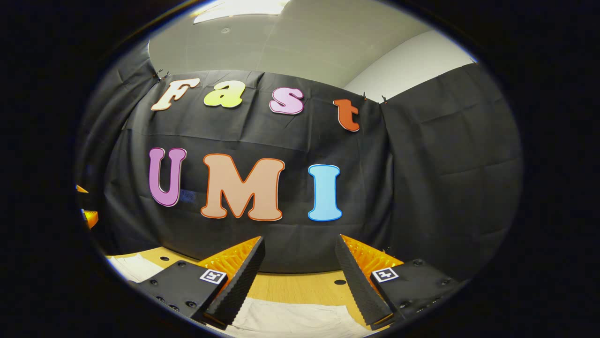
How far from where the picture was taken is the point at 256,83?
0.723 m

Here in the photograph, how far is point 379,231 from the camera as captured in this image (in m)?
0.704

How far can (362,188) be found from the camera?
0.756m

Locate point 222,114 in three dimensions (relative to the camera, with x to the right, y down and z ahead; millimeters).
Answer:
(-387, -331, 624)

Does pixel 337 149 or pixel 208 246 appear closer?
pixel 208 246

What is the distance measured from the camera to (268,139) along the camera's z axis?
2.216 ft

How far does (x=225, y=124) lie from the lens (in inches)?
24.48

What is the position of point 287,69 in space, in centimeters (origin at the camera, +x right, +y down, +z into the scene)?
(-22.5, -205.3, 202.3)

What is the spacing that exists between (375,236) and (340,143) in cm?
62.4

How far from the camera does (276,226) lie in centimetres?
59.7

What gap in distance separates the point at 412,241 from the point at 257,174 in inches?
36.35

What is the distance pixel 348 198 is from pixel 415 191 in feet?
1.438

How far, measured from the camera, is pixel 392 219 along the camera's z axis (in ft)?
2.539

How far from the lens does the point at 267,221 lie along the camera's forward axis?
59.4 centimetres

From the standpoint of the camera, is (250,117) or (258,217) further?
(250,117)

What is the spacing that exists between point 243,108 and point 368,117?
879 millimetres

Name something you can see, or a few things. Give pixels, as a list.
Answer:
- trousers (290, 321)
- pale cloth (133, 267)

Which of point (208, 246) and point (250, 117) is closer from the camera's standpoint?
point (208, 246)
